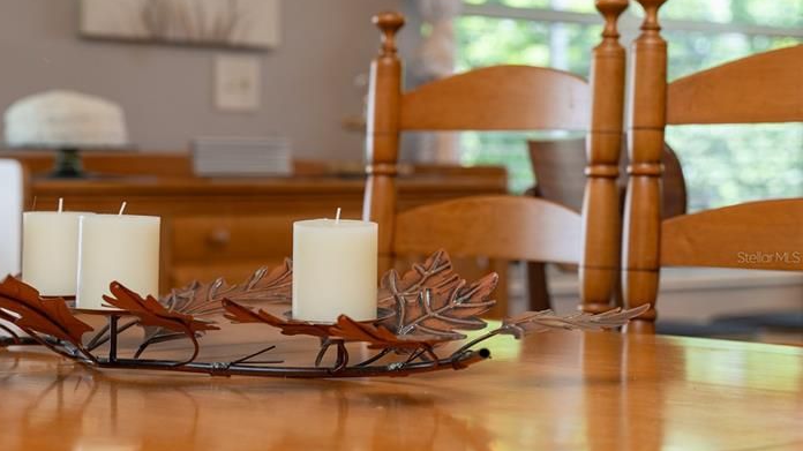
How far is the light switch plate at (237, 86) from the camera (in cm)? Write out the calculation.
Endpoints: (237, 55), (237, 112)
Real size ≈ 14.8 cm
Apparent size = 112 - 55 = 57 px
Focal length ≈ 1460 px
Distance = focal length × real size / apparent size = 1460 × 14.8 / 57 = 379.1 cm
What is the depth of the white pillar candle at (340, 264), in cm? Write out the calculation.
Endpoints: (333, 219), (333, 323)
Real size ≈ 7.6 cm
Apparent size = 323 - 219 = 104 px
Distance = focal length × real size / apparent size = 1460 × 7.6 / 104 = 106.7 cm
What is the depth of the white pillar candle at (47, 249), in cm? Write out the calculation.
Endpoints: (51, 211), (51, 296)
Real size ≈ 7.2 cm
Apparent size = 296 - 211 = 85 px
Distance = focal length × real size / apparent size = 1460 × 7.2 / 85 = 123.7 cm
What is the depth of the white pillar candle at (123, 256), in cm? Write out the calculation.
Endpoints: (102, 214), (102, 309)
Real size ≈ 7.2 cm
Apparent size = 309 - 214 = 95 px
Distance = focal length × real size / apparent size = 1460 × 7.2 / 95 = 110.7 cm
